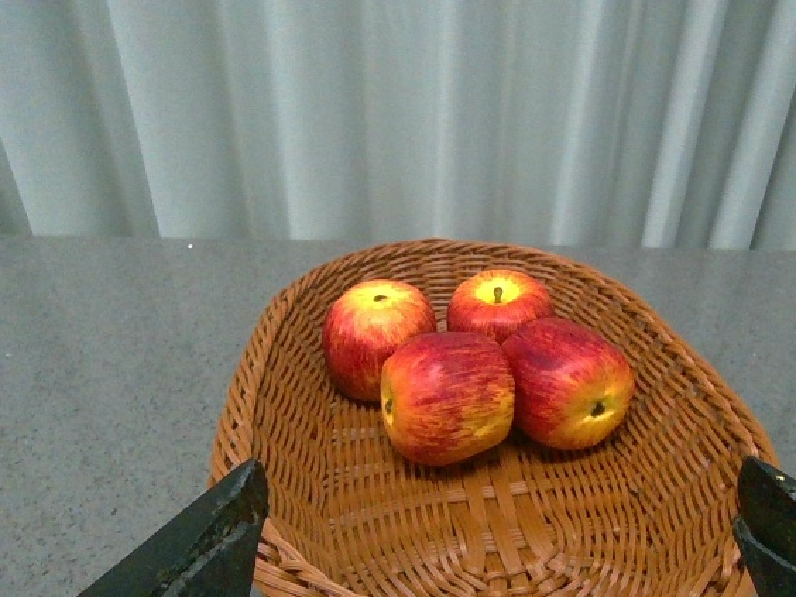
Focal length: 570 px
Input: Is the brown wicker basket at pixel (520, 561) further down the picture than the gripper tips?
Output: Yes.
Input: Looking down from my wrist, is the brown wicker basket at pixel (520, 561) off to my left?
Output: No.
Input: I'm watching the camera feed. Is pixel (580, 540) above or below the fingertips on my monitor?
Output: Below.
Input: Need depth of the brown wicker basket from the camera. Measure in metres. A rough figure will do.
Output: Roughly 0.25 meters.
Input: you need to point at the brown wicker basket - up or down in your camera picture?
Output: Down.
